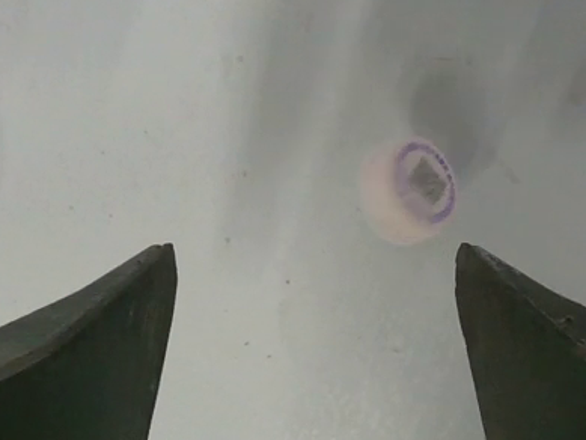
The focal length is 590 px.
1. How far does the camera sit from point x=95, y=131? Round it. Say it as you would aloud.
twenty-four centimetres
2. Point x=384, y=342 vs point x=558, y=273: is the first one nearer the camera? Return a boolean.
false
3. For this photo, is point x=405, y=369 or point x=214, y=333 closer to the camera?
point x=405, y=369
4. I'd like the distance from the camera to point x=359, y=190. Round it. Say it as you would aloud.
twenty centimetres
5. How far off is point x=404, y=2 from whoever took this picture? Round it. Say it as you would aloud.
seventeen centimetres
